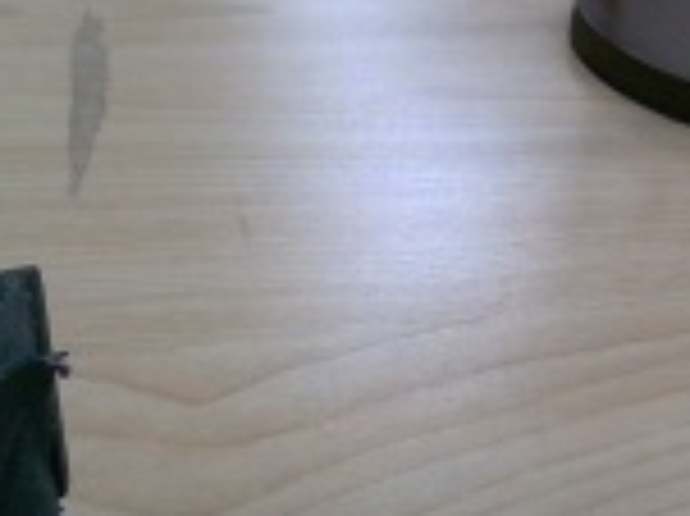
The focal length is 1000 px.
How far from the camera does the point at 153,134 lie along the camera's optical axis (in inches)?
9.76

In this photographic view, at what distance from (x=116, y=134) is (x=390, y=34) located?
0.096 meters

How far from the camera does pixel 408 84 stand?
0.277m

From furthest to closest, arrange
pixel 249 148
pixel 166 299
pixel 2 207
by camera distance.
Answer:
pixel 249 148 → pixel 2 207 → pixel 166 299

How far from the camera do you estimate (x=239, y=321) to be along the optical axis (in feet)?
0.641

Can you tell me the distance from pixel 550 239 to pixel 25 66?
146 millimetres

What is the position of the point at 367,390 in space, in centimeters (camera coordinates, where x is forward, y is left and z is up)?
(18.2, -0.5, -2.4)

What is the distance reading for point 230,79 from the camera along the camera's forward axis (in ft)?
0.895

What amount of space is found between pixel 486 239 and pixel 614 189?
1.68 inches

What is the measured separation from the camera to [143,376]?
18.2 cm

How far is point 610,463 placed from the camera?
6.70 inches

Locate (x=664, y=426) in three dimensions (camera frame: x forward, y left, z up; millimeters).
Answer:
(178, -59, -31)

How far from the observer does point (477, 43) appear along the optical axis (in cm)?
30.2

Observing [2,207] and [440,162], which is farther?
[440,162]

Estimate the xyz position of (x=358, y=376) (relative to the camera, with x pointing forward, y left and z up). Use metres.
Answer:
(0.185, -0.003, -0.022)

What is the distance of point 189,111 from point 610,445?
139mm

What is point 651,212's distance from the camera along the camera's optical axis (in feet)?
0.768

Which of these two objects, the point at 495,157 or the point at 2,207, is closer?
the point at 2,207

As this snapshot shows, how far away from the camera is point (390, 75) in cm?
28.1

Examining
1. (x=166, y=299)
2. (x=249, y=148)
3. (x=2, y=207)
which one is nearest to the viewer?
(x=166, y=299)

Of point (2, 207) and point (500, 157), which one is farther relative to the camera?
point (500, 157)

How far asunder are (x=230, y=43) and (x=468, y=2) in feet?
0.278
